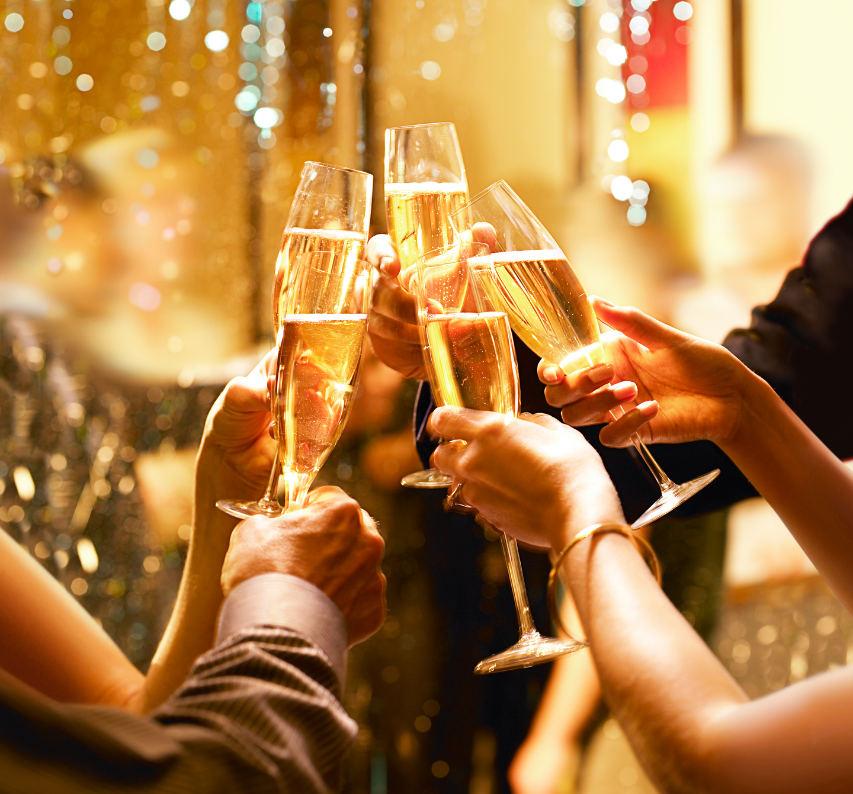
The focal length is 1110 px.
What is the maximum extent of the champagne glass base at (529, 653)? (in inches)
Roughly 2.4 in at its longest.

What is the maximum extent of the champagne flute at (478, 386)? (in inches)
Roughly 9.4 in at its longest.

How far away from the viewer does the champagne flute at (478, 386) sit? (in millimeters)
Maybe 611 mm.

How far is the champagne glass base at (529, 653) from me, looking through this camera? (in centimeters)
Close to 60.9 cm.

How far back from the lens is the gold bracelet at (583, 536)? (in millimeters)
531 mm or so.

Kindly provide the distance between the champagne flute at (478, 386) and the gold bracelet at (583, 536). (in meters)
Approximately 0.118 m.

